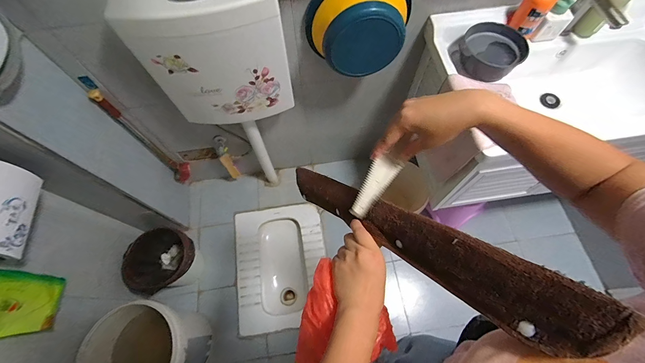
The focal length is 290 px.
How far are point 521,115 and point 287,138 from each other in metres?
1.081

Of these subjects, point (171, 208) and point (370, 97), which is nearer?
point (370, 97)

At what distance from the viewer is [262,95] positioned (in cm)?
87.8

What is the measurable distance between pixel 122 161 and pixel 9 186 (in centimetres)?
41.6

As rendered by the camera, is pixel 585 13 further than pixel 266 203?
No

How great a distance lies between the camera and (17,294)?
0.700 metres

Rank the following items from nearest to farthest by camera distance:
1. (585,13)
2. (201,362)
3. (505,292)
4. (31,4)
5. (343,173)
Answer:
(505,292)
(31,4)
(585,13)
(201,362)
(343,173)

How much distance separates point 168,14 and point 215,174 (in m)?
0.964

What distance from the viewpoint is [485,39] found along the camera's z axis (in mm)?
801

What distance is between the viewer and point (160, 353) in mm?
1176

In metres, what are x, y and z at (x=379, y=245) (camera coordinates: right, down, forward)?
(0.076, 0.085, 0.383)

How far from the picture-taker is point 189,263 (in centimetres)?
114.6

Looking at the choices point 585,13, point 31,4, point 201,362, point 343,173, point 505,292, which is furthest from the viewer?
point 343,173

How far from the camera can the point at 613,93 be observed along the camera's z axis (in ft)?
2.808

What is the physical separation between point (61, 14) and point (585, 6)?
1.377 metres

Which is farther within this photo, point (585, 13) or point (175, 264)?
point (175, 264)

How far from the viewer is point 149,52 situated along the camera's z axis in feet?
2.280

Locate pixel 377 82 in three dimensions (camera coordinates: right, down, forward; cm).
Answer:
(20.6, -37.5, 107.8)

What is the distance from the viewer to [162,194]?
1.362 m

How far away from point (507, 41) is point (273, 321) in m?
1.338

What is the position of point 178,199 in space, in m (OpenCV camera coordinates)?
(-0.719, 0.087, 1.423)

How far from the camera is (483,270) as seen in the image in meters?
0.275

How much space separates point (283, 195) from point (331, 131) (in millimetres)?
420
